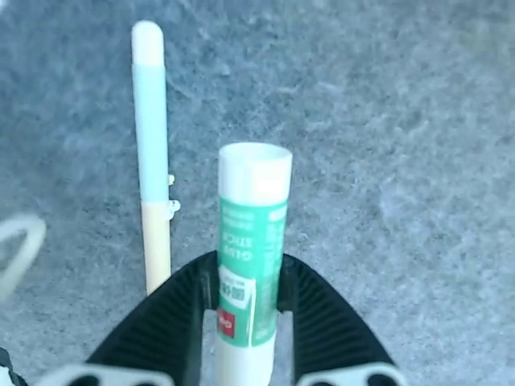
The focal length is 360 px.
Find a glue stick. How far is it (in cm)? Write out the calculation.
Pixel: (251, 233)
Opposite edges: (218, 263), (282, 264)
Size in pixels = √((282 − 218)² + (264 − 263)²) = 64 px
Actual size ≈ 2.1 cm
Distance from the camera = focal length × actual size ÷ size in pixels = 360 × 2.1 ÷ 64 = 11.8 cm
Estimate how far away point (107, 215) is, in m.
0.17
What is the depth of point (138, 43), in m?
0.13
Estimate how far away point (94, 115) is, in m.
0.15
